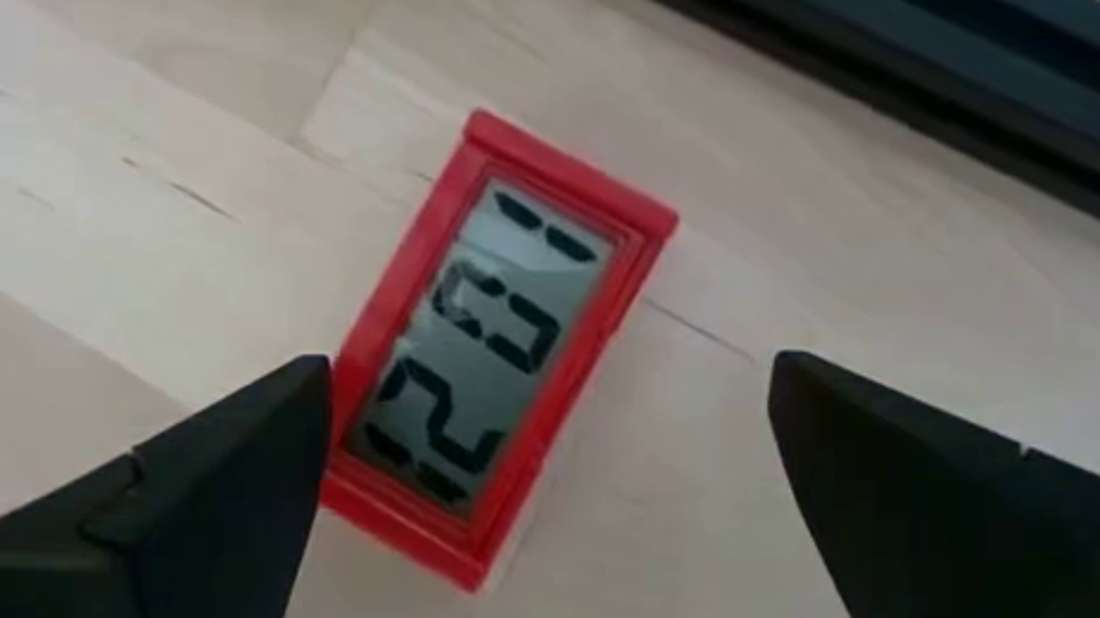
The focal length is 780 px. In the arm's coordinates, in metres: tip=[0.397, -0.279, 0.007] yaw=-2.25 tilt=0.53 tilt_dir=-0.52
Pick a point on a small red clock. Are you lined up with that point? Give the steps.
Small red clock: at (535, 238)
Going straight down, the gripper lands at: (563, 390)
Offset right in the picture ≈ -0.004 m
Offset up in the picture ≈ 0.022 m
Picture right, in the arm's axes = (cos(yaw), sin(yaw)) = (cos(-2.25), sin(-2.25)) = (-0.628, -0.778)
Picture up, in the arm's axes = (-sin(yaw), cos(yaw)) = (0.778, -0.628)
Move = offset right × picture right + offset up × picture up = -0.004 × (-0.628, -0.778) + 0.022 × (0.778, -0.628) = (0.020, -0.011) m
Goal = tip + move = (0.397, -0.279) + (0.020, -0.011) = (0.417, -0.290) m
Distance to move = √(0.020² + (-0.011)²) = 0.023 m
Lined up (within 0.02 m)? 0.023 ≥ 0.02, so no
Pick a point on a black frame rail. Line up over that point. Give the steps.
Black frame rail: at (991, 55)
Going straight down, the gripper lands at: (563, 390)
Offset right in the picture ≈ 0.066 m
Offset up in the picture ≈ 0.051 m
Picture right, in the arm's axes = (cos(yaw), sin(yaw)) = (cos(-2.25), sin(-2.25)) = (-0.628, -0.778)
Picture up, in the arm's axes = (-sin(yaw), cos(yaw)) = (0.778, -0.628)
Move = offset right × picture right + offset up × picture up = 0.066 × (-0.628, -0.778) + 0.051 × (0.778, -0.628) = (-0.002, -0.083) m
Goal = tip + move = (0.397, -0.279) + (-0.002, -0.083) = (0.395, -0.362) m
Distance to move = √((-0.002)² + (-0.083)²) = 0.083 m
Lined up to begin with (within 0.02 m)? 0.083 ≥ 0.02, so no
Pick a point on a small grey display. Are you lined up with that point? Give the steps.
Small grey display: at (478, 345)
Going straight down, the gripper lands at: (563, 390)
Offset right in the picture ≈ -0.013 m
Offset up in the picture ≈ 0.006 m
Picture right, in the arm's axes = (cos(yaw), sin(yaw)) = (cos(-2.25), sin(-2.25)) = (-0.628, -0.778)
Picture up, in the arm's axes = (-sin(yaw), cos(yaw)) = (0.778, -0.628)
Move = offset right × picture right + offset up × picture up = -0.013 × (-0.628, -0.778) + 0.006 × (0.778, -0.628) = (0.013, 0.006) m
Goal = tip + move = (0.397, -0.279) + (0.013, 0.006) = (0.410, -0.273) m
Distance to move = √(0.013² + 0.006²) = 0.014 m
Lined up (within 0.02 m)? 0.014 < 0.02, so yes
